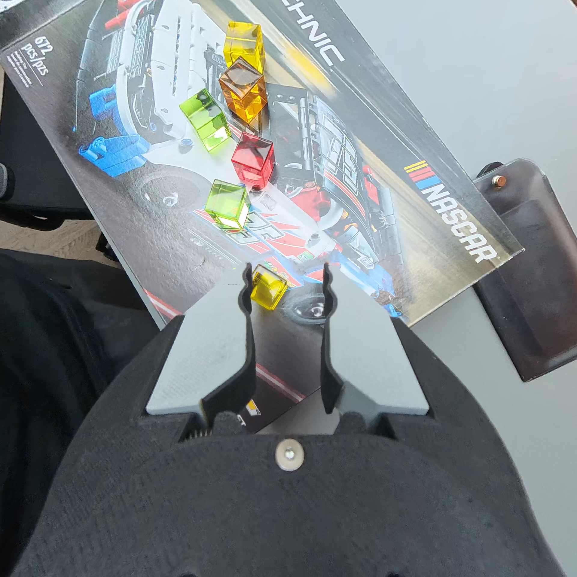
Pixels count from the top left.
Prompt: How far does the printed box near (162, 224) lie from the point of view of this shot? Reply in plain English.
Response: The printed box near (162, 224) lies at roughly 19.6 centimeters from the camera.

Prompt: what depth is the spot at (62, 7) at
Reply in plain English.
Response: From where the picture was taken, the spot at (62, 7) is about 20.7 centimeters away.

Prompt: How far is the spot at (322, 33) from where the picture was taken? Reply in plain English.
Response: The range from the camera to the spot at (322, 33) is 19.9 centimeters.

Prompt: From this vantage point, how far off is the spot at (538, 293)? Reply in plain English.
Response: Measured from the camera, the spot at (538, 293) is 24.7 centimeters away.

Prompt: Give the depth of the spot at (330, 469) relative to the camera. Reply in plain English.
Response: The distance from the camera to the spot at (330, 469) is 4.8 centimeters.

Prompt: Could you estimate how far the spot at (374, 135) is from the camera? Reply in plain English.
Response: The range from the camera to the spot at (374, 135) is 19.5 centimeters.

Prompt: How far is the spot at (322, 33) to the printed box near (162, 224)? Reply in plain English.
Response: Between the spot at (322, 33) and the printed box near (162, 224), the distance is 20.5 centimeters.

